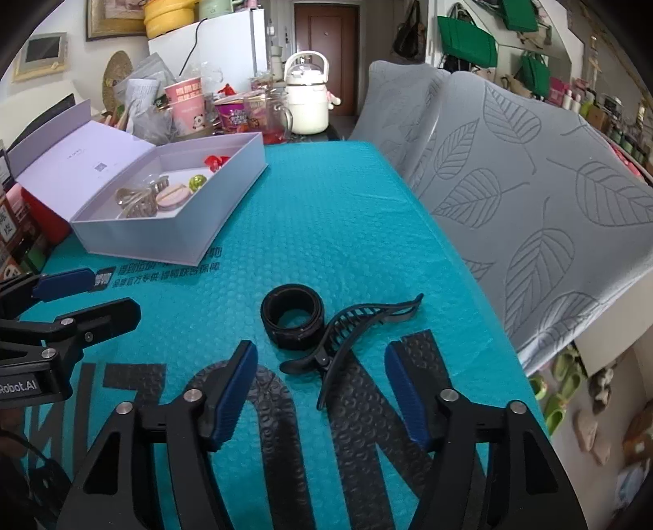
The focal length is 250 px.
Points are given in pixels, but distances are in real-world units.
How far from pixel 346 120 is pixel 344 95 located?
542mm

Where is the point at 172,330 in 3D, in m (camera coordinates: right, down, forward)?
(-0.121, 0.043, 0.176)

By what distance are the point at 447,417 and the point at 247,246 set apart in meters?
0.221

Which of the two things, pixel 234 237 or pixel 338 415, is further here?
pixel 234 237

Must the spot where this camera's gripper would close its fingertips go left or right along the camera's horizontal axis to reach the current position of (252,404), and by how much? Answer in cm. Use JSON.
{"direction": "left", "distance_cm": 4.5}

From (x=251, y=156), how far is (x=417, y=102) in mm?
482

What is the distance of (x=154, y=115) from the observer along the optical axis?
32.9 cm

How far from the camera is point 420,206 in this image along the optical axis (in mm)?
265

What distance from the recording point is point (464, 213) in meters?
0.335

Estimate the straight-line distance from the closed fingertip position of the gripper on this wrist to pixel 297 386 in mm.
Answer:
44

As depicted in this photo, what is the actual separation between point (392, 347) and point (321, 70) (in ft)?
1.794

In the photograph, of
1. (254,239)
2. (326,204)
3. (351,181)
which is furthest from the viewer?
(351,181)

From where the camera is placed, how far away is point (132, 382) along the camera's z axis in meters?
0.143

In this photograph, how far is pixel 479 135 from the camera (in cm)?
29.6

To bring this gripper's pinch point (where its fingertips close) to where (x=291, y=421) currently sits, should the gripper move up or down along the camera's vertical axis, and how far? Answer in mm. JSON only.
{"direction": "down", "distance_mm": 52}

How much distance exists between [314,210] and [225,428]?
9.55 inches

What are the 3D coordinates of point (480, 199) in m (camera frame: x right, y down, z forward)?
(0.239, -0.118, 0.308)

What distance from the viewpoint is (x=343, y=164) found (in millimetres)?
342

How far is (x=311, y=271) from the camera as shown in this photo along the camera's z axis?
21.6 cm

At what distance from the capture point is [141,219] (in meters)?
0.187

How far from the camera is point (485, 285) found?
0.297 m

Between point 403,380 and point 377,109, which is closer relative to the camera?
point 403,380

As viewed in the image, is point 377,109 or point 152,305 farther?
point 377,109

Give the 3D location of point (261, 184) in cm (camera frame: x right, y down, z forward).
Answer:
(-8.1, -12.9, 32.2)

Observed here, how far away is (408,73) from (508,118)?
49.9cm

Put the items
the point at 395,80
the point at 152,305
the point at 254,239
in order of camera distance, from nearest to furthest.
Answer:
1. the point at 152,305
2. the point at 254,239
3. the point at 395,80

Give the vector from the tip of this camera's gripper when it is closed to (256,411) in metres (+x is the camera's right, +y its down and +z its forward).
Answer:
(-0.042, 0.048, 0.010)
